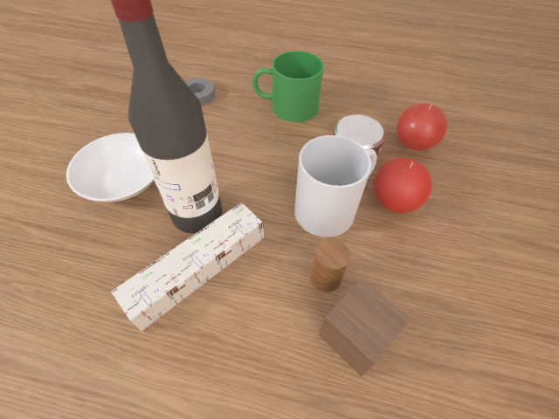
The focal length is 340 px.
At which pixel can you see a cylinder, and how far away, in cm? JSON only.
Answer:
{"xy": [329, 264], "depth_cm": 39.2}

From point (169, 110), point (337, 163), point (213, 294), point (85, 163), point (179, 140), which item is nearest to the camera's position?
point (169, 110)

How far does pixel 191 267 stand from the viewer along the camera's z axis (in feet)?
1.364

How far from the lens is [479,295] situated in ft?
1.456

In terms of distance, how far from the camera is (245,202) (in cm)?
52.6

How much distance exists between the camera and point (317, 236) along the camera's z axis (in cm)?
49.3

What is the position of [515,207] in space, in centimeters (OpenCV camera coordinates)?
(36.3, -0.3, 52.8)

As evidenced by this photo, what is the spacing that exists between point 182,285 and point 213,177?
13.9cm

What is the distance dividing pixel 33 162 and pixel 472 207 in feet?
2.318

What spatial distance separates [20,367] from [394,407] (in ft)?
1.364

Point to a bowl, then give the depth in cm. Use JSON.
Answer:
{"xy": [109, 169], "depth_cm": 55.6}

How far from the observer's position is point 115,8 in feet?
0.887

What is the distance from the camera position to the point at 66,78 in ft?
2.314

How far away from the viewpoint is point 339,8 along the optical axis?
90.5 centimetres

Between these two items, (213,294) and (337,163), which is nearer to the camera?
(213,294)

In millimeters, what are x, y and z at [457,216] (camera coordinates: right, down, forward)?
(267, 10, 517)

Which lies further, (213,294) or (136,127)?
(213,294)

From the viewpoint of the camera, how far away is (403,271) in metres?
0.462

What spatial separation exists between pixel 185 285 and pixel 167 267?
0.100ft

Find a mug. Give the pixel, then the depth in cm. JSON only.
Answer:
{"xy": [293, 92], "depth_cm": 58.6}
